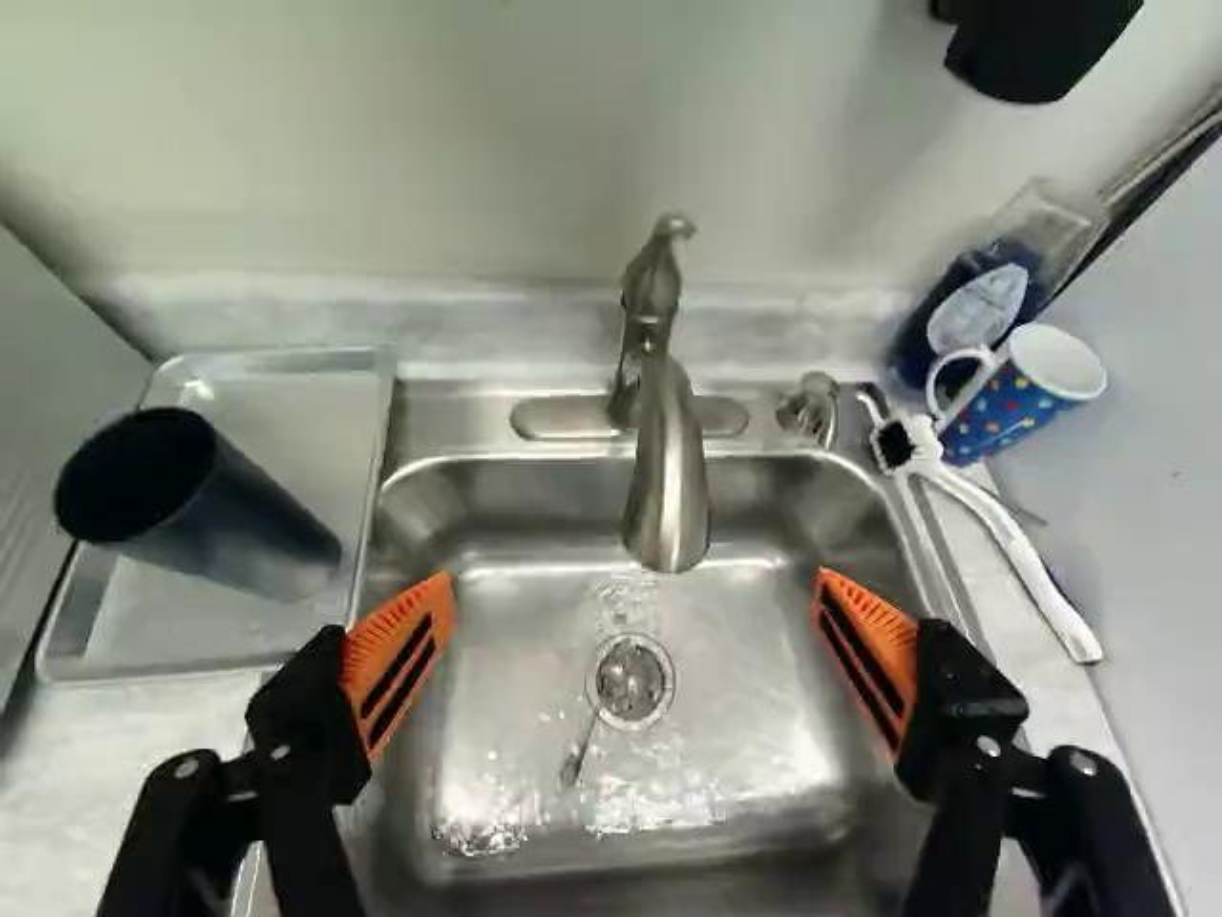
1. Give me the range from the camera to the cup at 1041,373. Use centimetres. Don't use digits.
Forty-one centimetres.
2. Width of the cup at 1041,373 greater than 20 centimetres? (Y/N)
N.
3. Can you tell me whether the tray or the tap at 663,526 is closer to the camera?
The tap.
